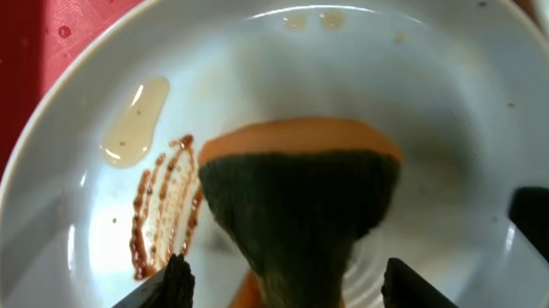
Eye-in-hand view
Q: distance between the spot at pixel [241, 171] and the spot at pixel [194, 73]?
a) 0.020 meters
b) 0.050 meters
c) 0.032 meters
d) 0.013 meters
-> c
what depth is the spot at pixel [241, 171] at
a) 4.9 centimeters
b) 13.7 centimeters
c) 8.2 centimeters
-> c
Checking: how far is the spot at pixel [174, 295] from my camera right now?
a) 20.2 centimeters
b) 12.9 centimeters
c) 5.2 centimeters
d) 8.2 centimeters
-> d
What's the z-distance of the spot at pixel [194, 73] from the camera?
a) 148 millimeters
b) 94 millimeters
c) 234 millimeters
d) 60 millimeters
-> b
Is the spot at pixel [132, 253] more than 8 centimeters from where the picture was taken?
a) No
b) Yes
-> b
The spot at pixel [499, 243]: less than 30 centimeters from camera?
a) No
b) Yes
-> b
